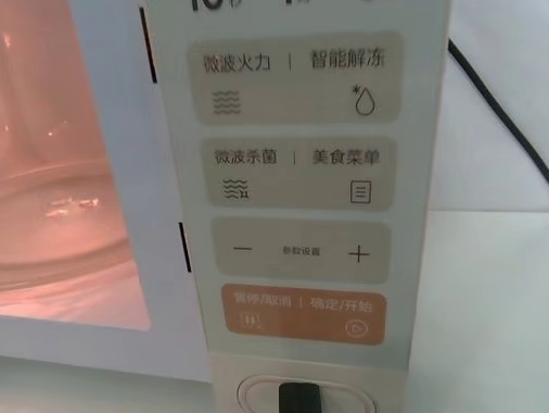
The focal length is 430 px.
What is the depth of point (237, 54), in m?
0.12
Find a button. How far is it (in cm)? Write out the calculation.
Pixel: (273, 249)
Edges: (214, 245), (389, 253)
Span in pixels = sqrt((389 - 214)^2 + (253 - 245)^2) = 175 px
Physical span: about 5.8 cm
Depth = focal length * physical span / span in pixels = 430 * 5.8 / 175 = 14.3 cm
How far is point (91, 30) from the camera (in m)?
0.12
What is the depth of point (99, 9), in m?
0.12
